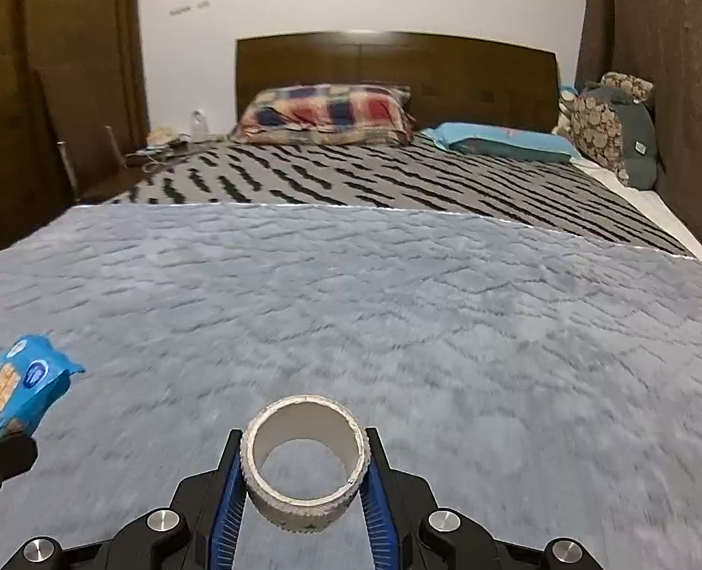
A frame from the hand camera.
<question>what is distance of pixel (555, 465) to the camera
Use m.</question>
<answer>It's 0.241 m away.</answer>
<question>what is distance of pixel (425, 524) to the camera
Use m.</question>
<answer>It's 0.071 m away.</answer>
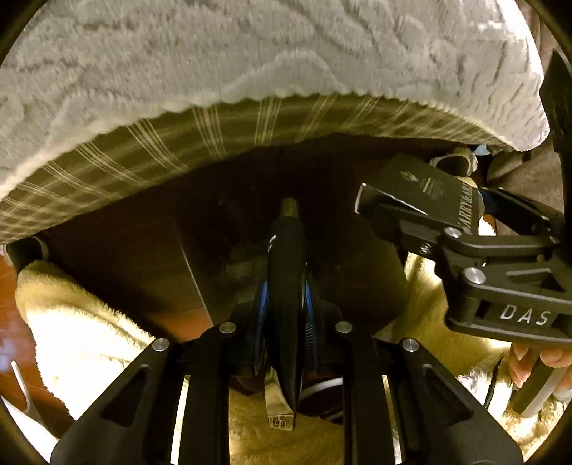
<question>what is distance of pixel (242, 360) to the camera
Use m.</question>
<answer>It's 0.067 m away.</answer>
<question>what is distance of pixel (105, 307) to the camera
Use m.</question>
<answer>It's 0.194 m away.</answer>
